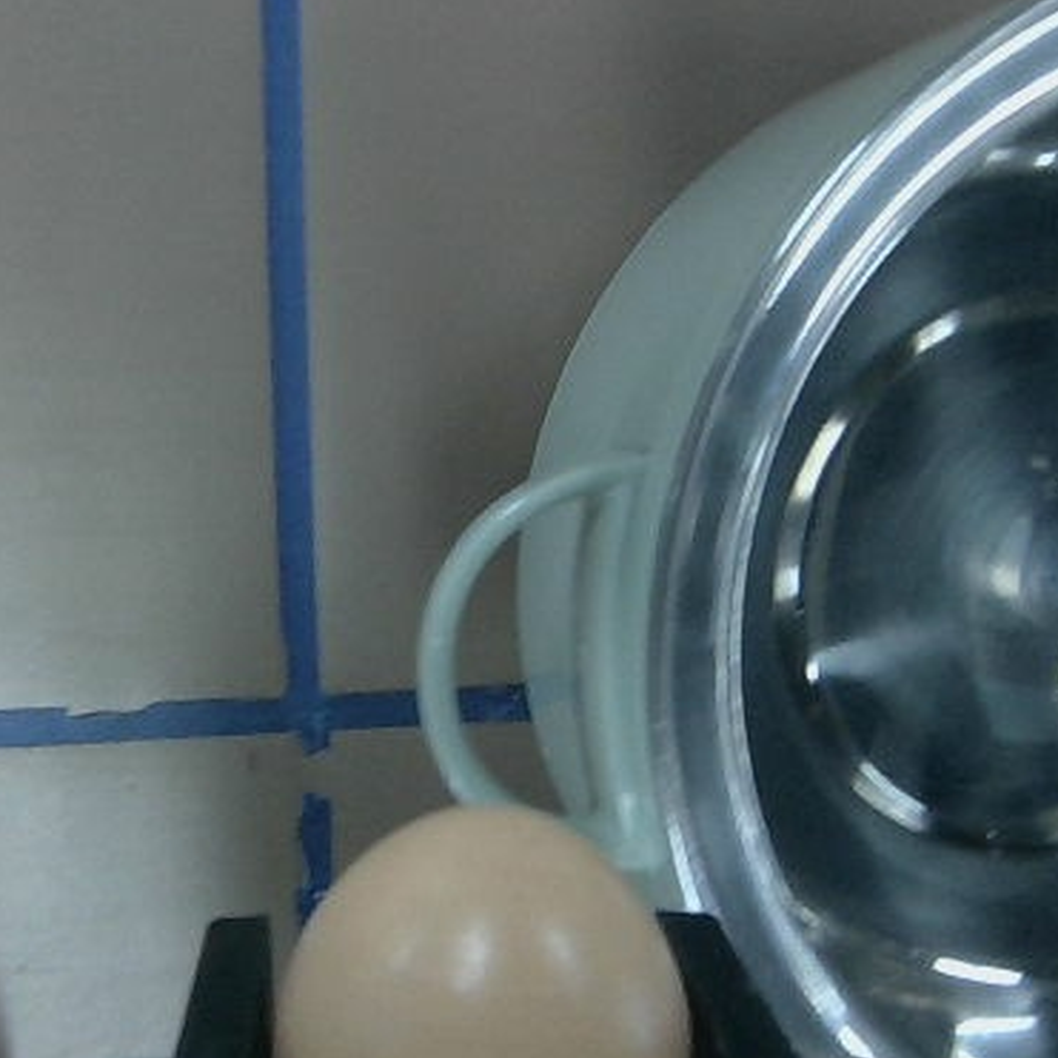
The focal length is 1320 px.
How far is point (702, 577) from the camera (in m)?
0.220
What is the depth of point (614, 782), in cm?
23.2
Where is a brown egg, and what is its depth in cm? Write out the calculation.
Position in the image: (483, 1025)
Opposite edges: (278, 1005), (682, 1005)
Size in the image = 682 − 278 = 404 px
True size ≈ 4.3 cm
Depth = focal length × true size ÷ size in the image = 1320 × 4.3 ÷ 404 = 14.0 cm
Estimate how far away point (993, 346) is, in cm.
30.6
